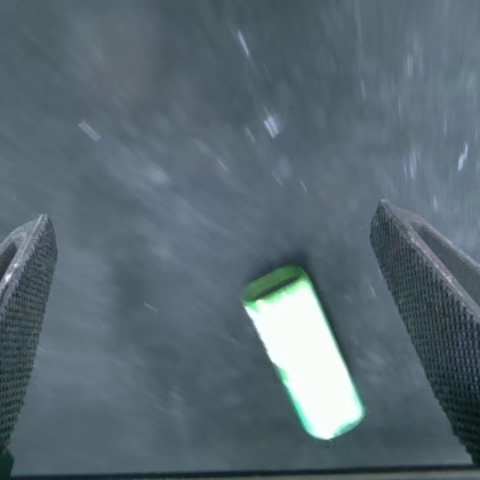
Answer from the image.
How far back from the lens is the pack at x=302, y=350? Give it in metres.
roughly 0.193 m
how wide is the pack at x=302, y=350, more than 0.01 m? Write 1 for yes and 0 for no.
1
